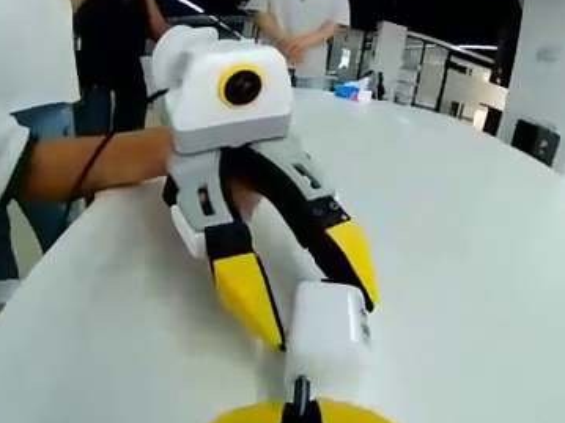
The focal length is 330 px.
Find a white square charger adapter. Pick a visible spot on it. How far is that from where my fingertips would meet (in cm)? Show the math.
Where the fingertips would meet: pixel (329, 394), depth ≈ 12.8 cm
White square charger adapter: pixel (331, 331), depth ≈ 13.6 cm
Ahead = object depth − fingertip depth = 13.6 − 12.8 = 0.8 cm
Right of the fingertips ≈ 0.1 cm
Down from the fingertips ≈ -2.5 cm
Distance = √(ahead² + right² + down²) = √(0.8² + 0.1² + (-2.5)²) = 2.6 cm
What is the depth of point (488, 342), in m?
0.189
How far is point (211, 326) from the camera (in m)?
0.176
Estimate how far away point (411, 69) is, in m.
5.471
